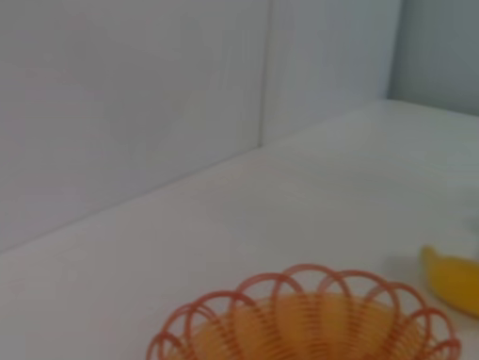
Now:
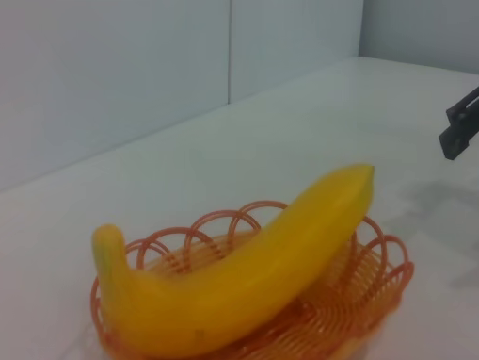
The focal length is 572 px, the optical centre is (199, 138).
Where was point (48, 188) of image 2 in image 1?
[87, 231]
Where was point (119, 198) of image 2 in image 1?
[156, 245]
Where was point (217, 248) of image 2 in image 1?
[261, 312]
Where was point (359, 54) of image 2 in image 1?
[390, 95]
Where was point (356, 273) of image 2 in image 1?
[399, 344]
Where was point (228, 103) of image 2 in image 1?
[259, 145]
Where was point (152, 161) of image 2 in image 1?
[188, 206]
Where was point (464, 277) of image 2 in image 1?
out of view
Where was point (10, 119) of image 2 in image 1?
[55, 165]
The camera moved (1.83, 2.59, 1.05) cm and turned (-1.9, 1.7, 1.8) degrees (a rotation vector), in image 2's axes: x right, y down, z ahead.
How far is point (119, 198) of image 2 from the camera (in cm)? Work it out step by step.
In image 1: (156, 245)
Lens distortion: small
Corrected for the turn = (156, 245) rotated by (1.9, -1.7, -1.8) degrees = (142, 227)
Shift in y = 227 - 198 = 29 px
Pixels from centre = 227 - 138 = 89 px
Depth = (focal length · move down - pixels from centre · move ahead) / shift = (572 · 2.59 - 89 · 1.05) / 29 = (1481.48 - 93.45) / 29 = 1388.03 / 29 = 47.9 cm
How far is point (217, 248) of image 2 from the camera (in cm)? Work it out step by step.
In image 1: (261, 312)
Lens distortion: small
Corrected for the turn = (261, 312) rotated by (1.9, -1.7, -1.8) degrees = (248, 289)
Shift in y = 289 - 248 = 41 px
Pixels from centre = 289 - 138 = 151 px
Depth = (focal length · move down - pixels from centre · move ahead) / shift = (572 · 2.59 - 151 · 1.05) / 41 = (1481.48 - 158.55) / 41 = 1322.93 / 41 = 32.3 cm
